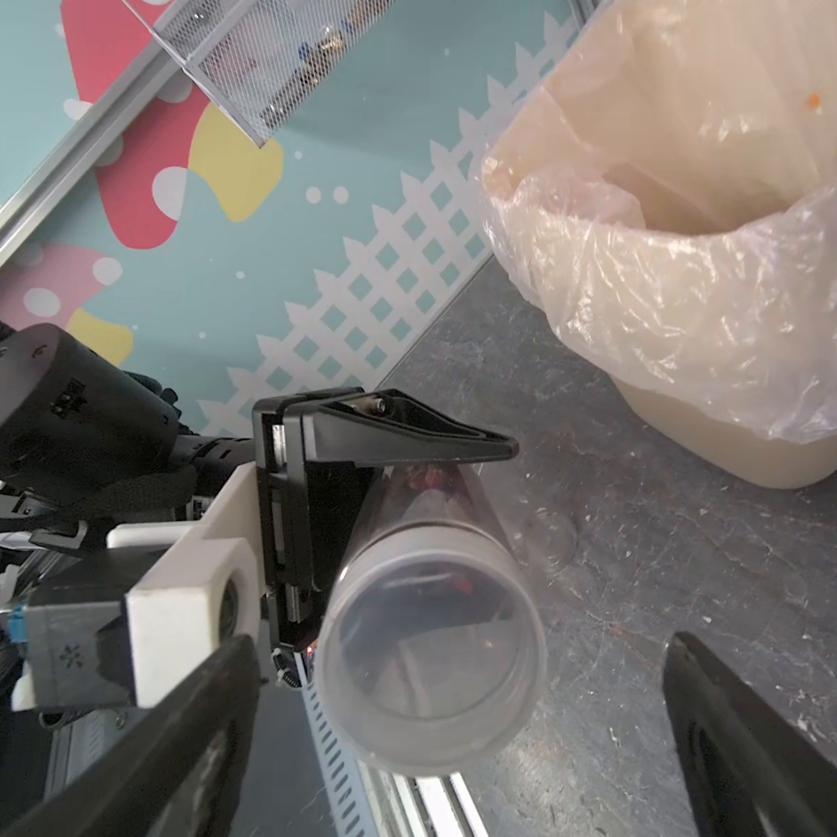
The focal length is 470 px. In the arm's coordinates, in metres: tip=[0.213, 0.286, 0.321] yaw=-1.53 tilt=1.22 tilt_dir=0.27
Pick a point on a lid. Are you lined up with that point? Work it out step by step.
Lid: at (432, 651)
Going straight down, the gripper lands at: (510, 690)
Error right in the picture ≈ -0.015 m
Error up in the picture ≈ 0.007 m
Picture right, in the arm's axes = (cos(yaw), sin(yaw)) = (cos(-1.53), sin(-1.53)) = (0.041, -0.999)
Picture up, in the arm's axes = (-sin(yaw), cos(yaw)) = (0.999, 0.041)
Move = error right * picture right + error up * picture up = -0.015 * (0.041, -0.999) + 0.007 * (0.999, 0.041) = (0.006, 0.015) m
New position = tip + move = (0.213, 0.286) + (0.006, 0.015) = (0.219, 0.301) m
Distance to move = sqrt(0.006^2 + 0.015^2) = 0.016 m
Lined up (within 0.02 m)? 0.016 < 0.02, so yes
